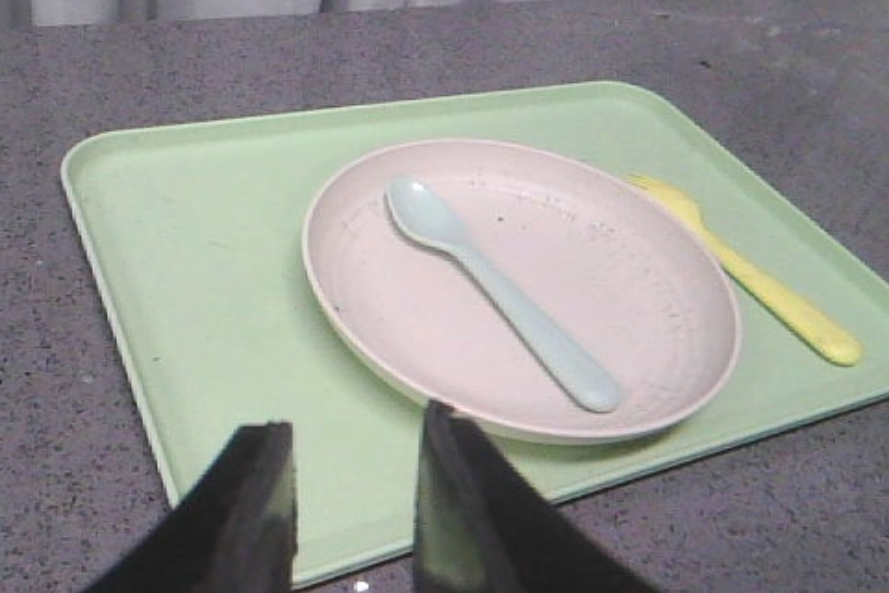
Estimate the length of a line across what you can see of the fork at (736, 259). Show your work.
True span ≈ 15.6 cm
Edges: (637, 174), (857, 362)
Span in pixels = √((857 - 637)² + (362 - 174)²) = 289 px
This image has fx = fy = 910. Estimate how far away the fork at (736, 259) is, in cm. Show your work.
Distance from the camera = focal length × true span / span in pixels = 910 × 15.6 / 289 = 49.1 cm
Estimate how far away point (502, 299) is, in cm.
41.5
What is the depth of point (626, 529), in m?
0.35
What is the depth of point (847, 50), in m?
0.72
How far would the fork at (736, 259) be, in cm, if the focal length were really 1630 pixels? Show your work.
Distance from the camera = focal length × true span / span in pixels = 1630 × 15.6 / 289 = 88.0 cm
